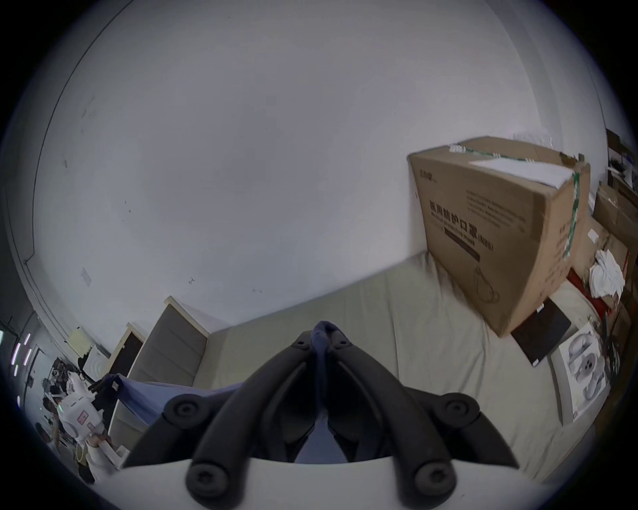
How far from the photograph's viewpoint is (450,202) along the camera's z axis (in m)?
0.53

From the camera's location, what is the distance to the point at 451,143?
61.8cm

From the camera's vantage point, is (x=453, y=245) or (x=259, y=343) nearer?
(x=453, y=245)

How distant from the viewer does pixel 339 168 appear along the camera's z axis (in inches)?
27.12

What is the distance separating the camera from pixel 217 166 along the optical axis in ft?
2.10

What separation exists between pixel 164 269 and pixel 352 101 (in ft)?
4.18

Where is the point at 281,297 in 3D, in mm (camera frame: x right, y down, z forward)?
(-208, 235, 1011)

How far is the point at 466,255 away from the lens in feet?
1.77

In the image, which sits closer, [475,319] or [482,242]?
[482,242]

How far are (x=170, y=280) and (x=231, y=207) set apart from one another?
0.66 meters

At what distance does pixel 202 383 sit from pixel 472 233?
1.41m

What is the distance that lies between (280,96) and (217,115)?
0.26m

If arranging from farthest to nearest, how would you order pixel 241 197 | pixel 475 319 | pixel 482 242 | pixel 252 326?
pixel 252 326 → pixel 241 197 → pixel 475 319 → pixel 482 242

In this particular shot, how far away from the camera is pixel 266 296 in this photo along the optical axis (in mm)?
1003

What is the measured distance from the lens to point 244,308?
104.6 cm

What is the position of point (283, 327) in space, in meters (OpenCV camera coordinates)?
(-0.178, 0.368, 0.906)

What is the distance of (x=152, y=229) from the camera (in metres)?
0.75

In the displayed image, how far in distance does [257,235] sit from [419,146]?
0.81m

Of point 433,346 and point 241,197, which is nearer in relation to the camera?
point 433,346

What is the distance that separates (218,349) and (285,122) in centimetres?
123.5

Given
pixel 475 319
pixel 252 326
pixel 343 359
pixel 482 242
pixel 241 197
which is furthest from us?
pixel 252 326

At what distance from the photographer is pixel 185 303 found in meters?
1.01

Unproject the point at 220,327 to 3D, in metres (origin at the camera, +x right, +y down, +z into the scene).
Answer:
(-0.684, 0.506, 1.135)
